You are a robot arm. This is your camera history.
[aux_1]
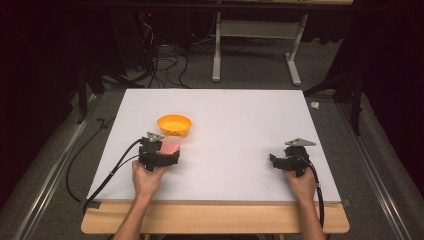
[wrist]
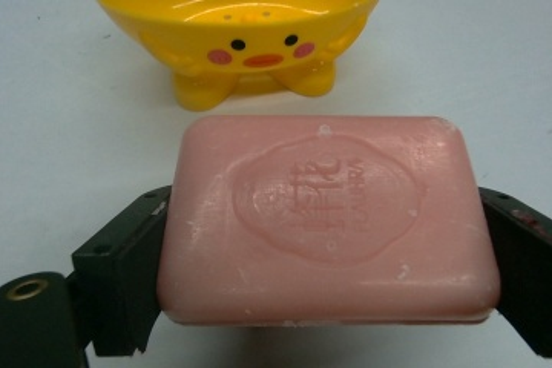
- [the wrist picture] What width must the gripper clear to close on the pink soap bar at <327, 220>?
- About 48 millimeters
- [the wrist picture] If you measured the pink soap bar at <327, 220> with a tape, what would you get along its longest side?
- About 72 millimeters
